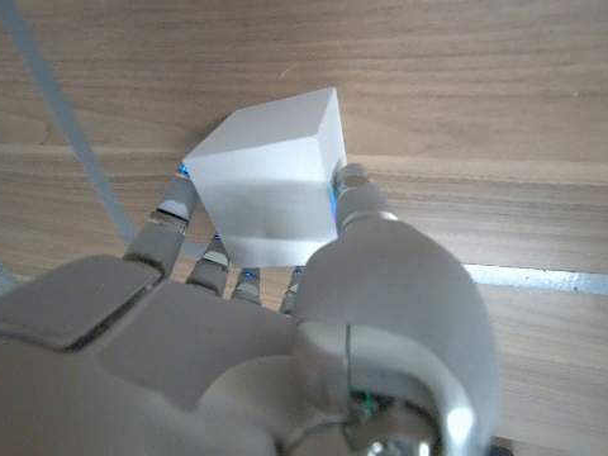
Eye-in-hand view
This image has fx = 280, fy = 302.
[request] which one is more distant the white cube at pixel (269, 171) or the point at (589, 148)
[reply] The point at (589, 148).
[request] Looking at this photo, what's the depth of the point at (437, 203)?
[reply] About 18.9 cm.
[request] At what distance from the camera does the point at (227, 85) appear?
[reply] About 17.2 cm.
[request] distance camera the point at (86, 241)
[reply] About 29.0 cm.
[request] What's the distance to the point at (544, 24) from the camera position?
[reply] About 13.0 cm.
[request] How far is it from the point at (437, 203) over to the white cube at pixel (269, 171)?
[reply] About 12.2 cm.
